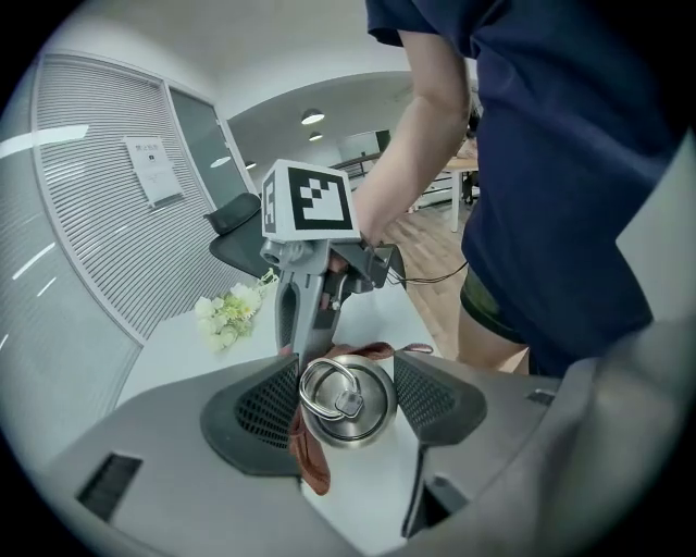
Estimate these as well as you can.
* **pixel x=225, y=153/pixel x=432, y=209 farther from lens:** Pixel x=432, y=209.
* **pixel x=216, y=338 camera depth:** 284 millimetres.
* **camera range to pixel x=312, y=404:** 71 millimetres.
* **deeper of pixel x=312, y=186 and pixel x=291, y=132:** Pixel x=291, y=132.
